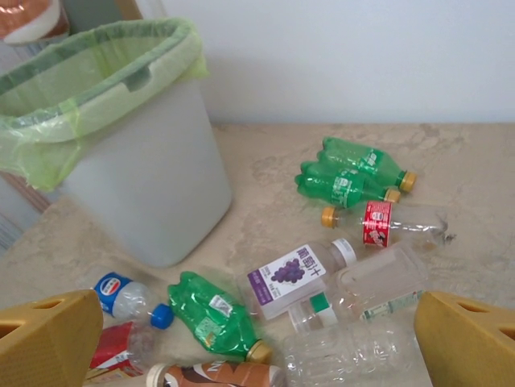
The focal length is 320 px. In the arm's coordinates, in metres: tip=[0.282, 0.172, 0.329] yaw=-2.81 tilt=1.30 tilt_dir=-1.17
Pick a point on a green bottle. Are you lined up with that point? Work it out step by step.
Green bottle: pixel (217, 320)
Where the gripper would land if lowered vertically: below the image
Gap right in the image ≈ -0.120 m
Gap up in the image ≈ 0.133 m
Image right, in the arm's axes = (cos(yaw), sin(yaw)) = (cos(-2.81), sin(-2.81)) = (-0.946, -0.326)
Image up, in the arm's axes = (-sin(yaw), cos(yaw)) = (0.326, -0.946)
Move = gap right × image right + gap up × image up = -0.120 × (-0.946, -0.326) + 0.133 × (0.326, -0.946) = (0.157, -0.087) m
New position = tip + move = (0.282, 0.172) + (0.157, -0.087) = (0.439, 0.085) m
Distance to move = √(0.157² + (-0.087)²) = 0.179 m
Lined up (within 0.02 m)? 0.179 ≥ 0.02, so no
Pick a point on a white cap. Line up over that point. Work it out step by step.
White cap: pixel (342, 243)
Where the gripper would land if lowered vertically: below the image
Gap right in the image ≈ 0.048 m
Gap up in the image ≈ 0.217 m
Image right, in the arm's axes = (cos(yaw), sin(yaw)) = (cos(-2.81), sin(-2.81)) = (-0.946, -0.326)
Image up, in the arm's axes = (-sin(yaw), cos(yaw)) = (0.326, -0.946)
Move = gap right × image right + gap up × image up = 0.048 × (-0.946, -0.326) + 0.217 × (0.326, -0.946) = (0.025, -0.221) m
New position = tip + move = (0.282, 0.172) + (0.025, -0.221) = (0.307, -0.049) m
Distance to move = √(0.025² + (-0.221)²) = 0.222 m
Lined up to begin with (within 0.02 m)? 0.222 ≥ 0.02, so no
